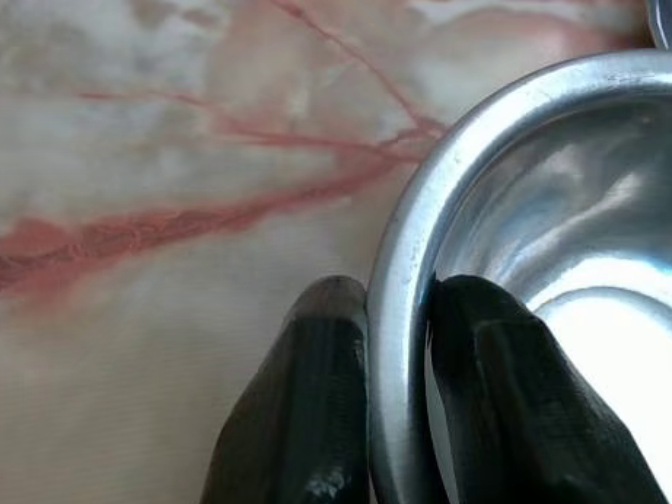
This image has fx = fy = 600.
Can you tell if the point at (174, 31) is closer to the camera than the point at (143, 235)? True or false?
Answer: false
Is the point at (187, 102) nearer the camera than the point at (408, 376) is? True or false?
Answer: false
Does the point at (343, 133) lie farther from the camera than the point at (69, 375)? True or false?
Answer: true
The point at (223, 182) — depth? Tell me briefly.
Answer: I'd say 155 mm.
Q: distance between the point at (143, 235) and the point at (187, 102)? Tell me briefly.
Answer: Approximately 43 mm.
